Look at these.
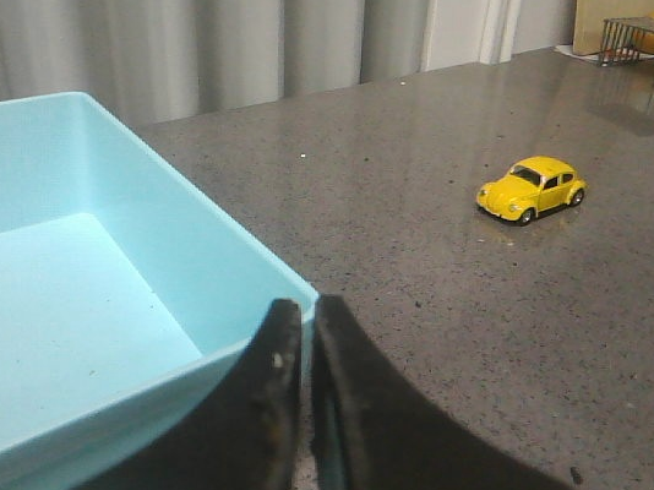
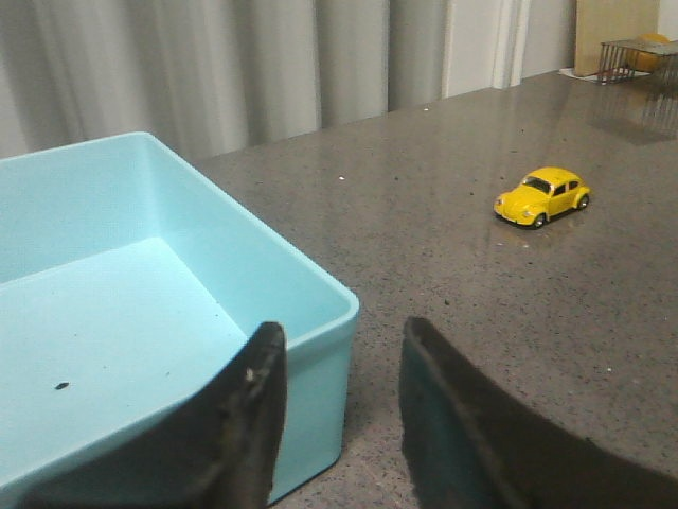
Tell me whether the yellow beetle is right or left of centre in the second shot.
right

